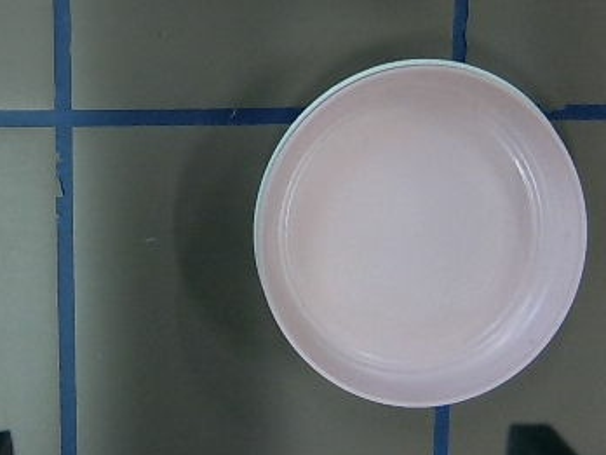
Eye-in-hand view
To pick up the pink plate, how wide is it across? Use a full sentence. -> The true width of the pink plate is 20.4 centimetres.
